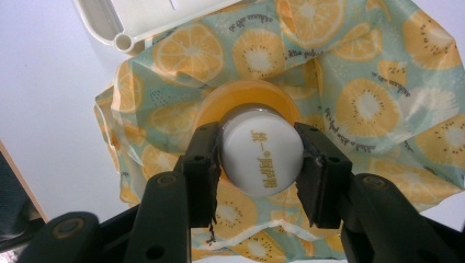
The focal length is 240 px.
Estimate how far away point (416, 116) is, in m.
0.171
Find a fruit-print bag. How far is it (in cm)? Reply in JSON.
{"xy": [359, 57], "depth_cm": 19.4}
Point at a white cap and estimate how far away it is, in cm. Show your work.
Pixel: (262, 147)
Opposite edges: (262, 110), (262, 195)
Size in pixels = 195 - 110 = 85 px
Real size: about 3.2 cm
Depth = focal length * real size / size in pixels = 240 * 3.2 / 85 = 9.0 cm
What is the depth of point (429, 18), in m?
0.162
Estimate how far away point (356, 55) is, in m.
0.194
